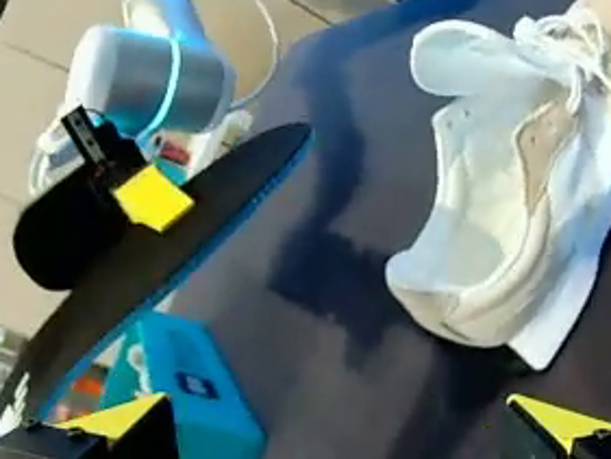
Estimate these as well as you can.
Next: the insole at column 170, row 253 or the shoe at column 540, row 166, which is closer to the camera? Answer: The insole is nearer.
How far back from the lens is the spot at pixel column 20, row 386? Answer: Approximately 17.8 cm.
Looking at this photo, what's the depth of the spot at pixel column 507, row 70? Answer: Its depth is about 25.1 cm.
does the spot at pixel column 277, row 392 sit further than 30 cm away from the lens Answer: Yes
